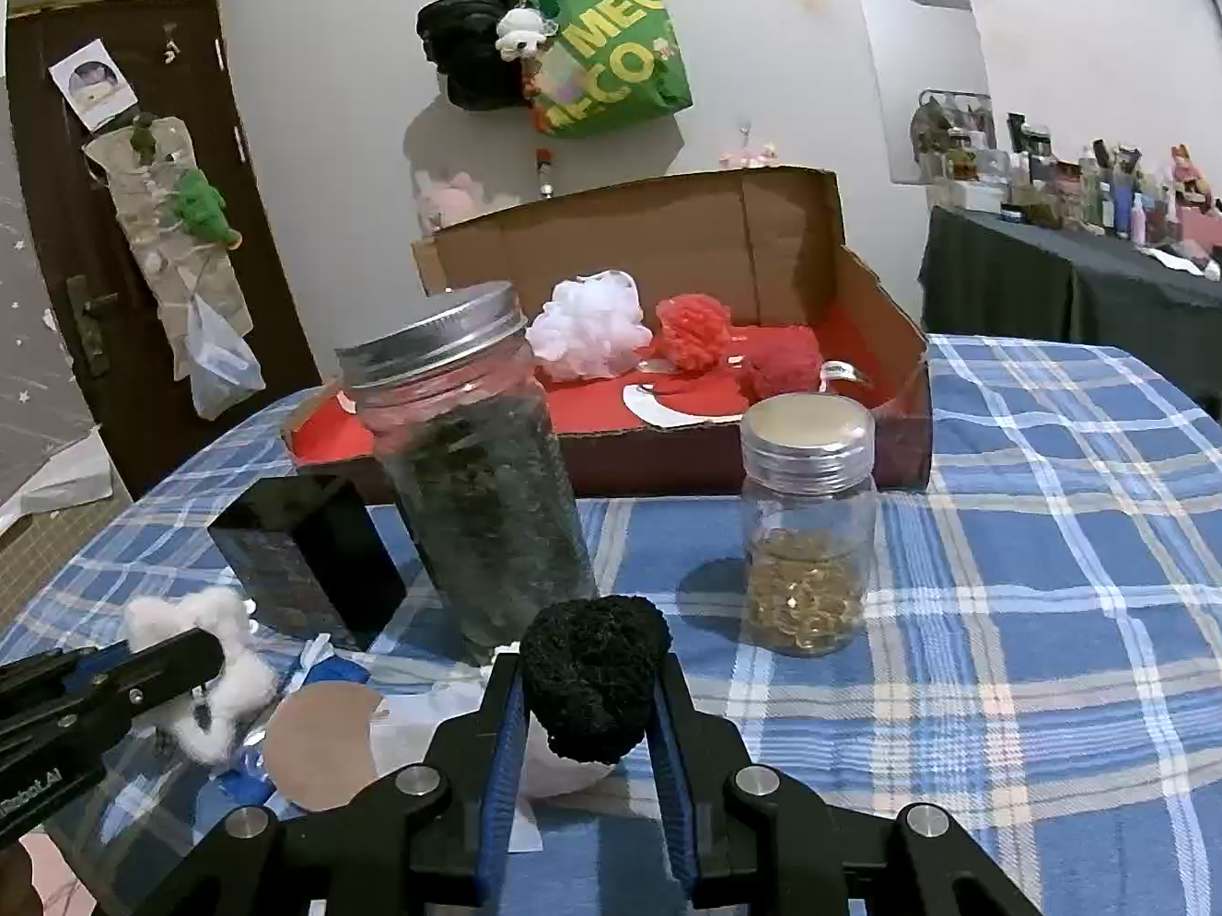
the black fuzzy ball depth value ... 11 centimetres
